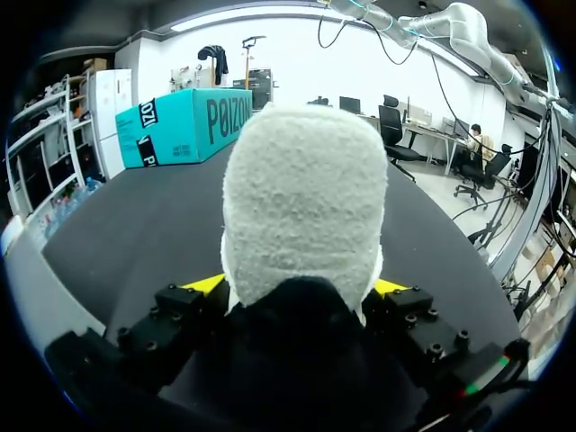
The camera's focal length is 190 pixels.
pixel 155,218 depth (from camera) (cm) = 19.2
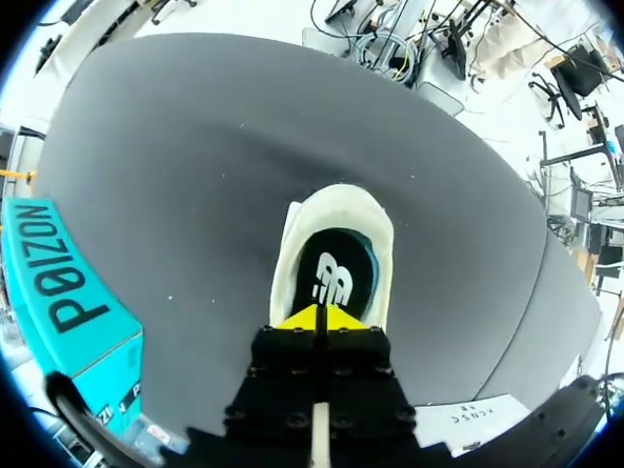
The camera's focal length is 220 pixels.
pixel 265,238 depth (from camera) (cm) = 21.7
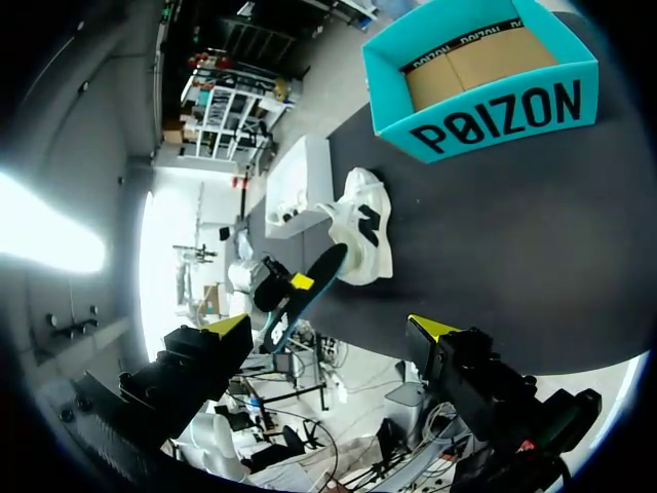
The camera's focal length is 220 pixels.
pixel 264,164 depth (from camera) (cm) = 374.1
